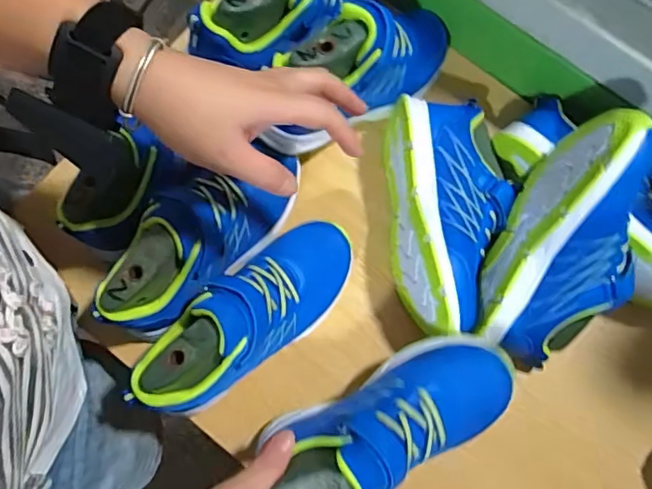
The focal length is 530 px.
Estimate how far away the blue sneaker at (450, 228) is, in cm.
49.8
